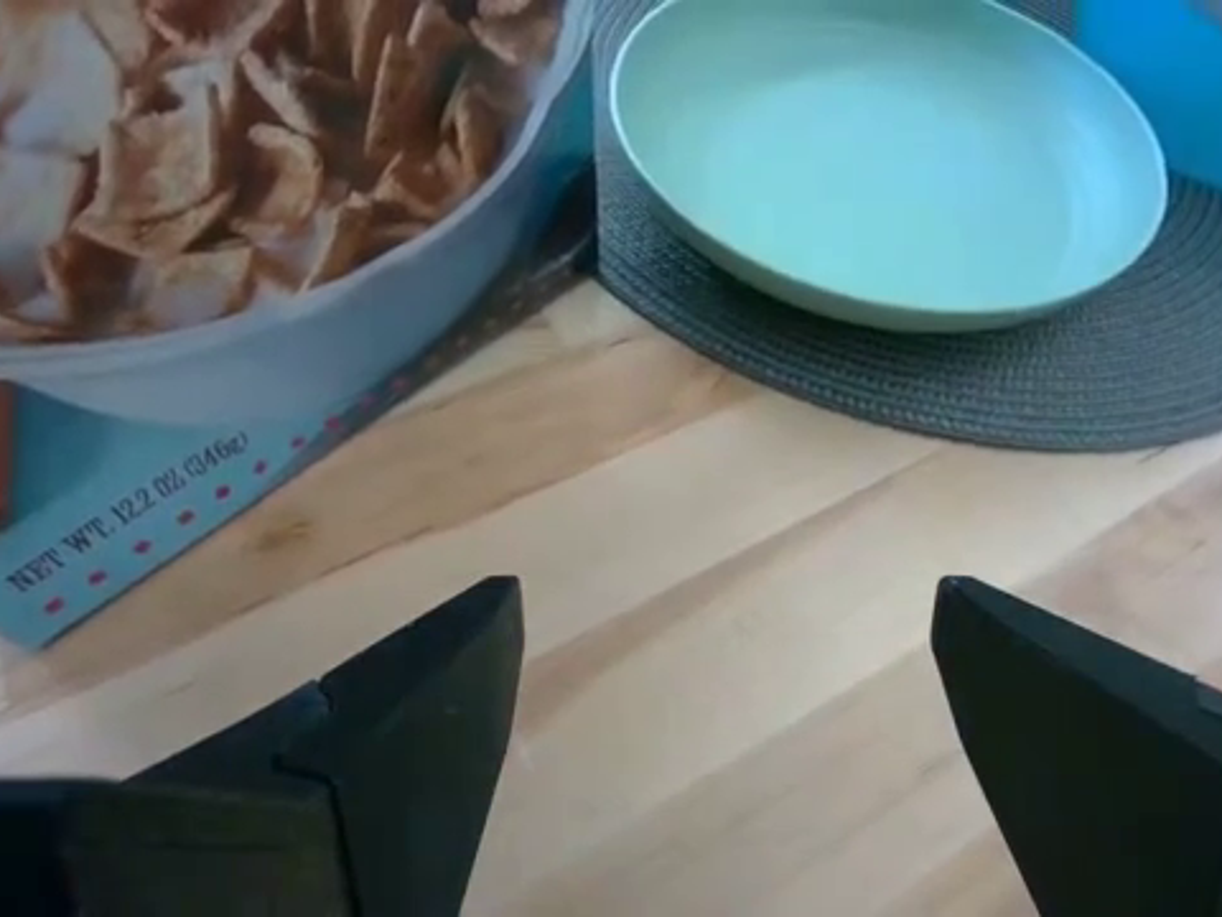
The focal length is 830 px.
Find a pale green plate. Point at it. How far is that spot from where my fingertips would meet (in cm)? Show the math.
Where the fingertips would meet: at (732, 611), depth ≈ 11.0 cm
Pale green plate: at (889, 151), depth ≈ 31.7 cm
Ahead = object depth − fingertip depth = 31.7 − 11.0 = 20.7 cm
Right of the fingertips ≈ 8.0 cm
Down from the fingertips ≈ -14.1 cm
Distance = √(ahead² + right² + down²) = √(20.7² + 8.0² + (-14.1)²) = 26.3 cm
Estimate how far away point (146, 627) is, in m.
0.204
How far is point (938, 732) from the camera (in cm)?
20.5
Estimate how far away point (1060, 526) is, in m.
0.239
